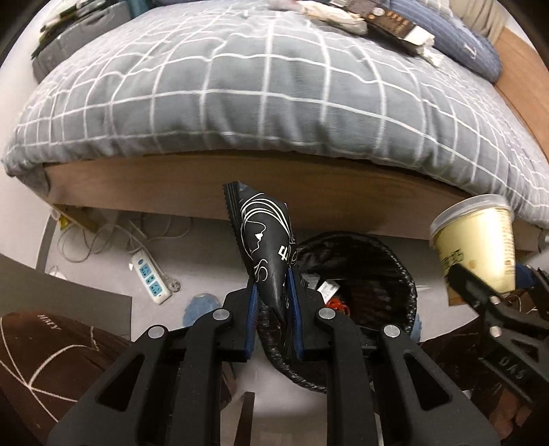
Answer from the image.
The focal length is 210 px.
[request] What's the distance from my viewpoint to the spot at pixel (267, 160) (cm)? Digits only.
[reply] 21.1
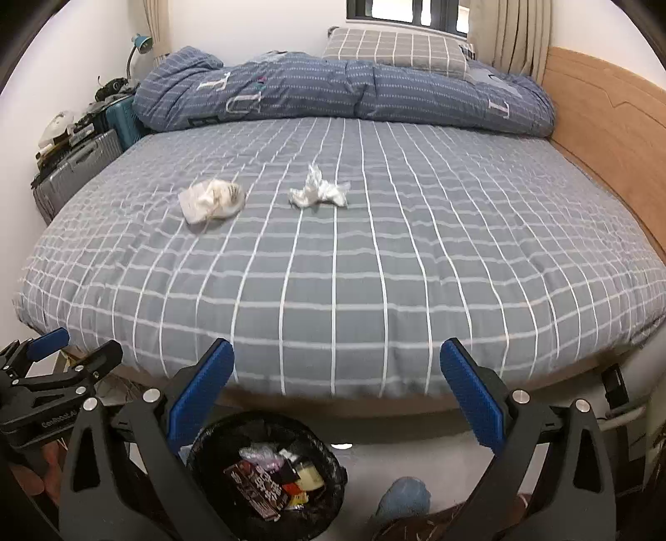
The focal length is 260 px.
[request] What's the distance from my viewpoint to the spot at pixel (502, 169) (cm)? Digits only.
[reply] 52.6
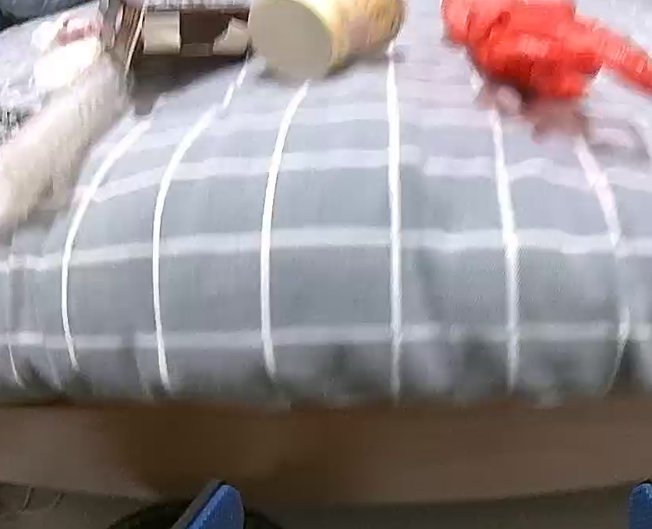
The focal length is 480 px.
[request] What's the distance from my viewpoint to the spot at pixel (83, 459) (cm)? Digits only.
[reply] 31.8
